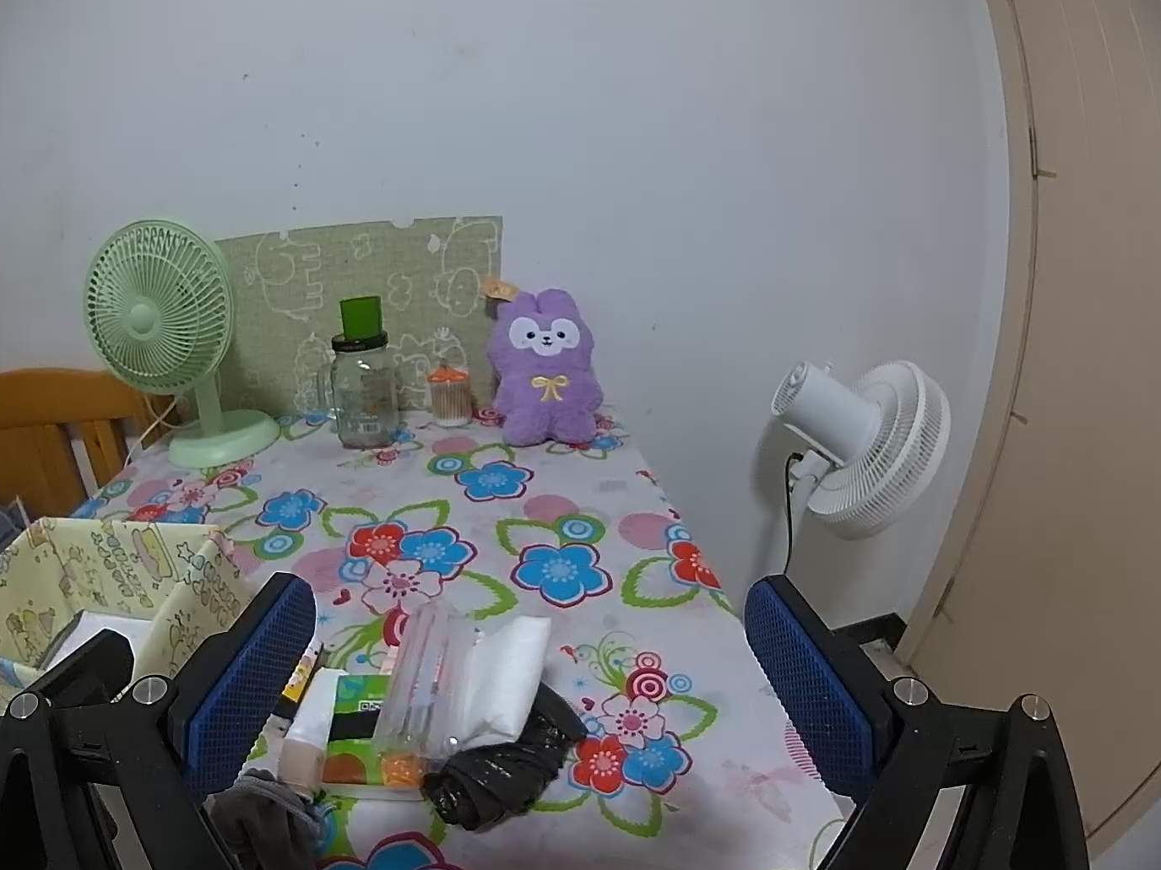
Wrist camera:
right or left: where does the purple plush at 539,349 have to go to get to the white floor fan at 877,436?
right

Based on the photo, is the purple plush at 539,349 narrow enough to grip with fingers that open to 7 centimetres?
no

